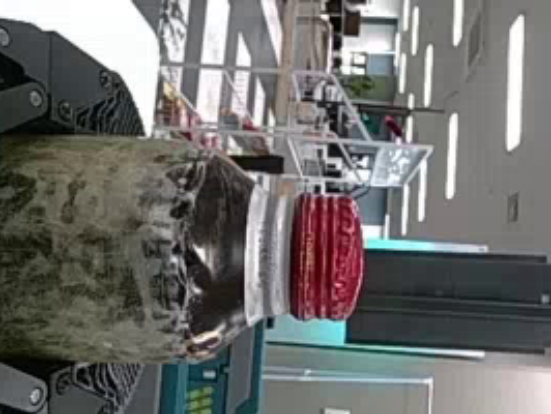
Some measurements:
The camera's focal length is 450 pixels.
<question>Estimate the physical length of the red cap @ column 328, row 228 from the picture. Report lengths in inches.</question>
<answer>1.5 inches</answer>
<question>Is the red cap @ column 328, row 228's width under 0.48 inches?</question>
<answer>no</answer>
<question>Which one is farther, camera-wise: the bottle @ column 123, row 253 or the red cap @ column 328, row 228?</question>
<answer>the red cap</answer>
